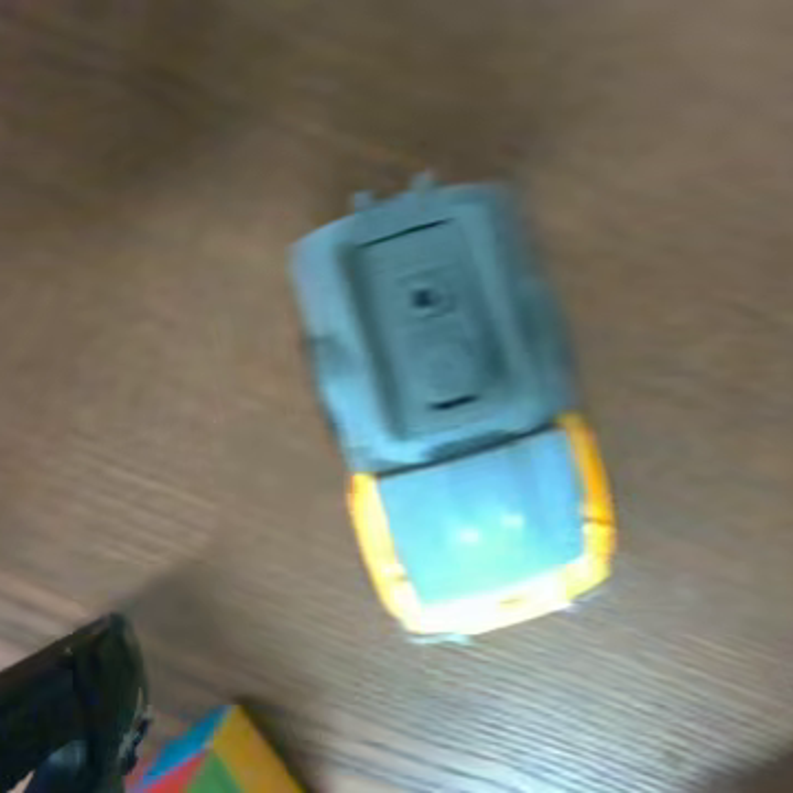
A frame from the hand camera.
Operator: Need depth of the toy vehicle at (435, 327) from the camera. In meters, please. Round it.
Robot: 0.14
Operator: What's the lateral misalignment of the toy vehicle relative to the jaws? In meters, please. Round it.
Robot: left by 0.01
